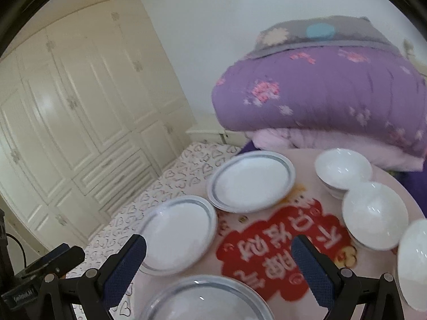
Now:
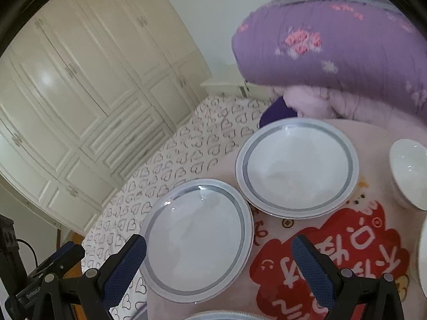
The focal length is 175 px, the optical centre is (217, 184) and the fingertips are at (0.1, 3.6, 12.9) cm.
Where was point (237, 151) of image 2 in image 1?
[209, 179]
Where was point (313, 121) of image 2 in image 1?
[265, 152]
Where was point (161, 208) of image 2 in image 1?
[152, 216]
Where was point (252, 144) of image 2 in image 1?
[219, 172]
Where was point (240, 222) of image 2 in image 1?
[209, 220]
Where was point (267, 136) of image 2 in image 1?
[230, 166]
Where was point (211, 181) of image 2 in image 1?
[189, 196]
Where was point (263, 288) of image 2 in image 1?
[225, 263]
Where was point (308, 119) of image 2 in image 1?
[262, 151]
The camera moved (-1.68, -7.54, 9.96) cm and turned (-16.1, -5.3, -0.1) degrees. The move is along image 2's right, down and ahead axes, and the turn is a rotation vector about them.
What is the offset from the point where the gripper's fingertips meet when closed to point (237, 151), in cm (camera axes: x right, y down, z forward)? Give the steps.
Match in image 1: (209, 179)
Lens distortion: small
Corrected for the turn = (209, 179) rotated by (16.1, 5.3, 0.1) degrees = (225, 128)
Disparity in y = 128 − 151 = -23 px
Pixels from centre = 128 − 184 = -56 px
Depth = (focal length × move down − pixels from centre × move ahead) ÷ disparity = (175 × (-7.54) − (-56) × 9.96) ÷ (-23) = (-1319.5 − (-557.76)) ÷ (-23) = -761.74 ÷ (-23) = 33.1 cm
Right of the camera = (x − centre x) × depth ÷ focal length = (237 − 217) × 33.1 ÷ 175 = 3.8 cm
Down from the camera = (y − centre y) × depth ÷ focal length = (151 − 184) × 33.1 ÷ 175 = -6.2 cm
From the fingertips = (right, down, depth) − fingertips = (3.8, -6.2, 33.1) − (0.1, 3.6, 12.9) = (3.7, -9.8, 20.2) cm
Between the fingers? no
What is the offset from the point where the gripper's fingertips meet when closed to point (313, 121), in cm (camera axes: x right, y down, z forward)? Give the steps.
Match in image 1: (265, 152)
Lens distortion: too large to triangulate
Depth ≈ 25.6 cm
Right of the camera ≈ 16.7 cm
Down from the camera ≈ -10.9 cm
From the fingertips = (right, down, depth) − fingertips = (16.7, -10.9, 25.6) − (0.1, 3.6, 12.9) = (16.6, -14.5, 12.7) cm
Between the fingers? no
